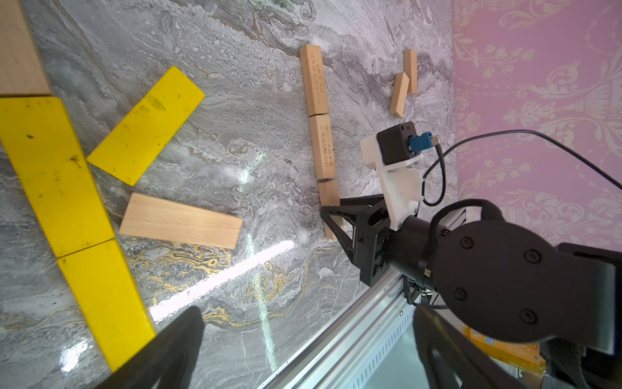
Guess how far the slanted wood block near (318, 122) is from the lens. Measure in inches.
It's roughly 10.7 in from the lens.
Report the longest visible dimension of the slanted yellow block near (130, 147). Measure in inches.
I make the slanted yellow block near (130, 147) about 3.5 in.
How far is the slanted yellow block near (130, 147) from where the picture was taken, in inches?
6.2 in.
